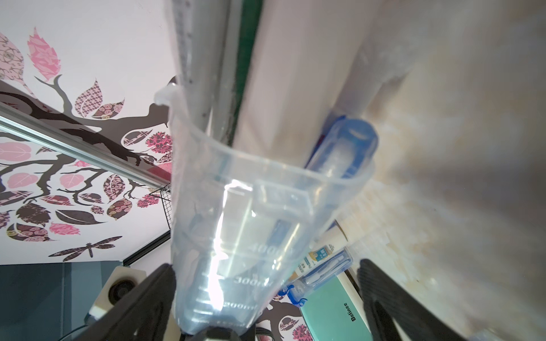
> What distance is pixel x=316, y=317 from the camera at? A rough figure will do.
Estimated at 23 inches.
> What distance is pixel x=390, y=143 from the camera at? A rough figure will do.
Estimated at 4 inches.
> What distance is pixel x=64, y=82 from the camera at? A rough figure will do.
Estimated at 15 inches.
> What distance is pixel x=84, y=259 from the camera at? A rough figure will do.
Estimated at 33 inches.
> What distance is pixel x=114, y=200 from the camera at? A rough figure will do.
Estimated at 26 inches.
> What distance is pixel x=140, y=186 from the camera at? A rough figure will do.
Estimated at 26 inches.
